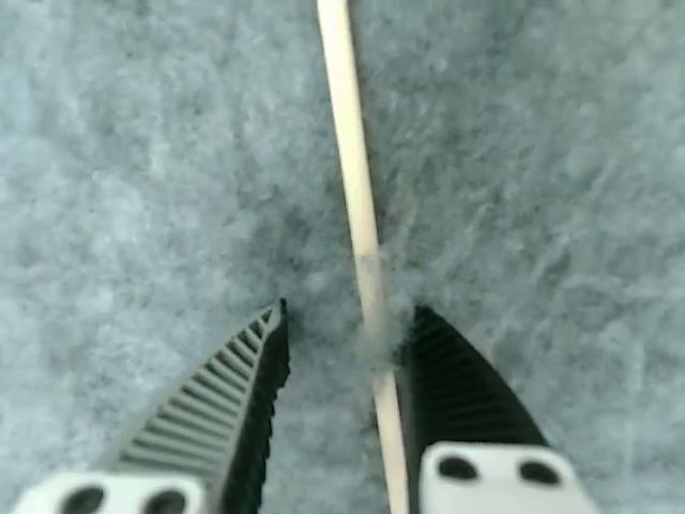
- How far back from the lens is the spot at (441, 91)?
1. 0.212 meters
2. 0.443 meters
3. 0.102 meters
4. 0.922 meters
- 3
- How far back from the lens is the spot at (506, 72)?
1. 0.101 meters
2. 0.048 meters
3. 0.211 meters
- 1
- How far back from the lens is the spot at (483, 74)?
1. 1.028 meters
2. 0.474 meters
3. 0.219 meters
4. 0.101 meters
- 4
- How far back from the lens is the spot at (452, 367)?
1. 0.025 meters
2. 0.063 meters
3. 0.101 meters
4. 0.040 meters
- 3
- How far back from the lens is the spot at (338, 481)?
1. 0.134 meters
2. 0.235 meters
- 1
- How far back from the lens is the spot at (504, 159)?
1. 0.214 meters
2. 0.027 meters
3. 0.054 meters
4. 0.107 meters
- 4
